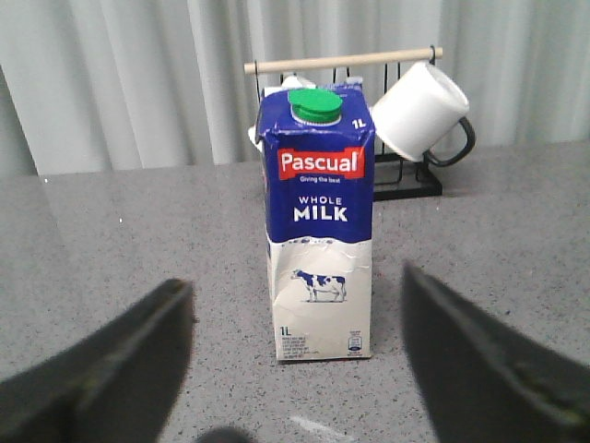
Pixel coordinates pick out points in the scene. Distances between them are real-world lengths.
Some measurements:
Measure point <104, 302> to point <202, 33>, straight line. Looks like 40 centimetres.
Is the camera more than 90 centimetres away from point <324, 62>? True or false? false
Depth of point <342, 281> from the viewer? Point <342, 281> sits about 31 centimetres away.
